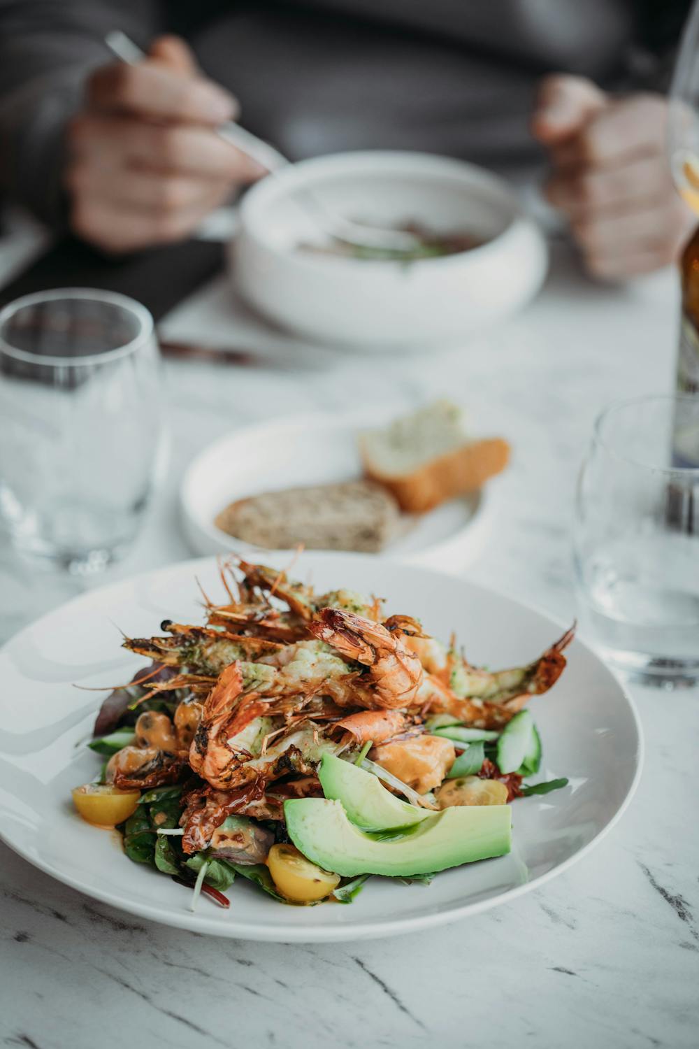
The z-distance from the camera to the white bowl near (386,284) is 890 millimeters.
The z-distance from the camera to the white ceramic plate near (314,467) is 829 millimeters.
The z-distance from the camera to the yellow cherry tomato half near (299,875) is 550 millimeters.
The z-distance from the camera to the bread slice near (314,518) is 762 millimeters.
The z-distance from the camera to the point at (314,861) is 550 millimeters.
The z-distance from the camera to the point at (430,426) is 817 millimeters.
